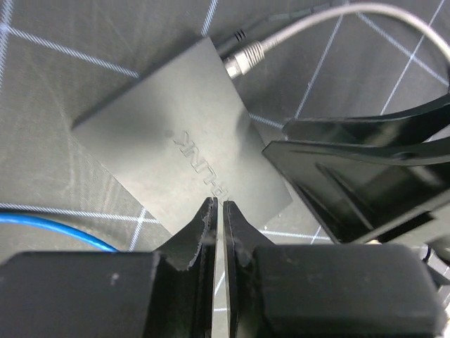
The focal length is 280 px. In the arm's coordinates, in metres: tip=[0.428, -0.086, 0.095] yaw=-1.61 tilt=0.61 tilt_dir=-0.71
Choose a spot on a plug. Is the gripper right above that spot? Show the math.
Plug: pixel (242, 56)
Where the gripper would land: (188, 167)
Gap right in the picture ≈ 0.044 m
Gap up in the picture ≈ 0.072 m
Picture right, in the arm's axes = (cos(yaw), sin(yaw)) = (cos(-1.61), sin(-1.61)) = (-0.039, -0.999)
Picture up, in the arm's axes = (-sin(yaw), cos(yaw)) = (0.999, -0.039)
Move = gap right × picture right + gap up × picture up = 0.044 × (-0.039, -0.999) + 0.072 × (0.999, -0.039) = (0.070, -0.047) m
Target = tip + move = (0.428, -0.086) + (0.070, -0.047) = (0.498, -0.133) m
Length of the move = √(0.070² + (-0.047)²) = 0.084 m
Lined up (within 0.02 m)? 0.084 ≥ 0.02, so no
